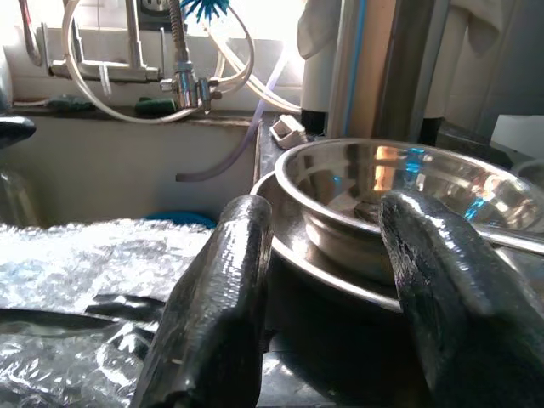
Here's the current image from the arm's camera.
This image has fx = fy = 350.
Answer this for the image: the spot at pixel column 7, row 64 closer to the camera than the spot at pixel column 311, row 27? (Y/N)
N
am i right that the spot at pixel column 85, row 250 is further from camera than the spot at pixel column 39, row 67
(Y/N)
N
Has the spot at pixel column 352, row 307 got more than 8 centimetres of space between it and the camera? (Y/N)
Y
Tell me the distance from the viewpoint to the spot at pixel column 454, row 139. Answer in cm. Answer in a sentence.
That's 47.5 centimetres.
